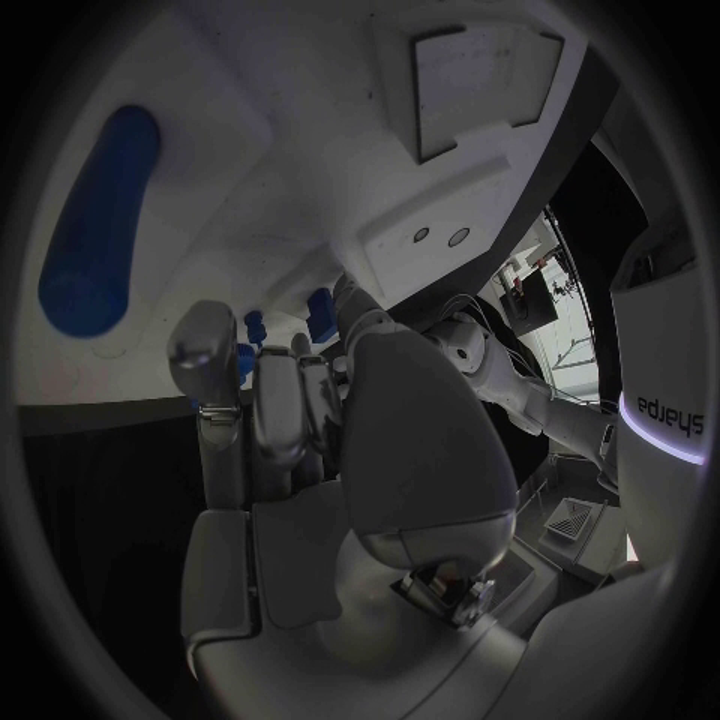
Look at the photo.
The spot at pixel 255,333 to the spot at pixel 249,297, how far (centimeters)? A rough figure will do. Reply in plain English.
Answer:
Straight-line distance, the spot at pixel 255,333 to the spot at pixel 249,297: 2 centimeters.
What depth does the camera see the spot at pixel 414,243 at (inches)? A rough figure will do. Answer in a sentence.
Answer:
In this image, the depth of the spot at pixel 414,243 is roughly 5 inches.
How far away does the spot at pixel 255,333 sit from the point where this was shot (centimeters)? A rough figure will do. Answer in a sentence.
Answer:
The estimated depth of the spot at pixel 255,333 from the camera is 13 centimeters.
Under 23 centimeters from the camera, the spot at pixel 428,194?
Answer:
yep
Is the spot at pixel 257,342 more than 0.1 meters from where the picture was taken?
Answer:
yep
